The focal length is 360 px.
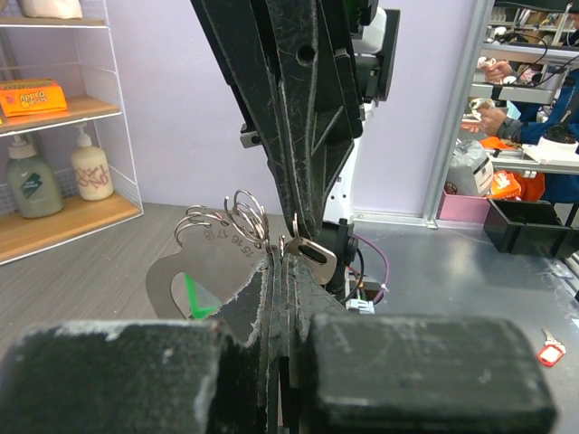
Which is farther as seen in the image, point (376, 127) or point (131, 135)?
point (131, 135)

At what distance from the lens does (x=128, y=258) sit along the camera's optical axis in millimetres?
703

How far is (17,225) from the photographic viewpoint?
76.5 cm

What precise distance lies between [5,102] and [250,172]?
48.9cm

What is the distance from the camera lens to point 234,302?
0.091 meters

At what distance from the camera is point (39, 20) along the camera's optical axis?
60.2 centimetres

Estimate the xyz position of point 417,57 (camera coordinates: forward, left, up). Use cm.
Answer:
(71.6, -25.8, 32.8)

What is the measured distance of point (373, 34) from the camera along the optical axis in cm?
43.8

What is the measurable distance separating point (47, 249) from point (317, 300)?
802mm

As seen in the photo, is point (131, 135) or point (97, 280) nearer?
point (97, 280)

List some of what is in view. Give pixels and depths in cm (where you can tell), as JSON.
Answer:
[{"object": "keyring", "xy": [237, 215]}, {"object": "small silver key", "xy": [313, 259], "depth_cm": 15.9}]

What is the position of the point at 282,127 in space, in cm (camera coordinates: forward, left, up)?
(15.9, 0.3, 4.1)

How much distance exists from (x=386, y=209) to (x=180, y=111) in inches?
21.53

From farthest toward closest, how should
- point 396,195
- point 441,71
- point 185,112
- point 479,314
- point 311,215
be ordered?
point 396,195 → point 185,112 → point 441,71 → point 479,314 → point 311,215

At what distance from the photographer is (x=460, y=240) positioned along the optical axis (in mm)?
804

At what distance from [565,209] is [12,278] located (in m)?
2.056

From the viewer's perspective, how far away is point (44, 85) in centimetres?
69.0

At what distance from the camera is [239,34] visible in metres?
0.159
